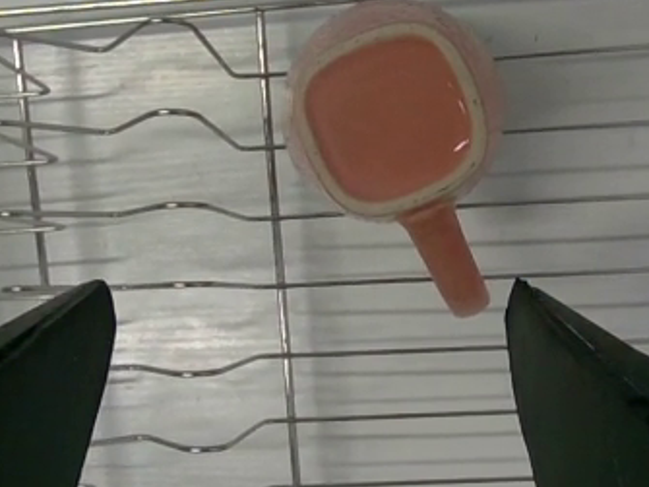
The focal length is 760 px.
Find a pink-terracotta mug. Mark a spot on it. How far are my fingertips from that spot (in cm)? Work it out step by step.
Where the fingertips would meet: pixel (306, 302), depth ≈ 14.9 cm
Pink-terracotta mug: pixel (398, 103), depth ≈ 20.9 cm
Ahead = object depth − fingertip depth = 20.9 − 14.9 = 6.0 cm
Right of the fingertips ≈ 2.3 cm
Down from the fingertips ≈ -4.7 cm
Straight-line distance = √(ahead² + right² + down²) = √(6.0² + 2.3² + (-4.7)²) = 8.0 cm
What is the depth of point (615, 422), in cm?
9.0
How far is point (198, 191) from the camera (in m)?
0.353
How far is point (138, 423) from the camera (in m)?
0.372
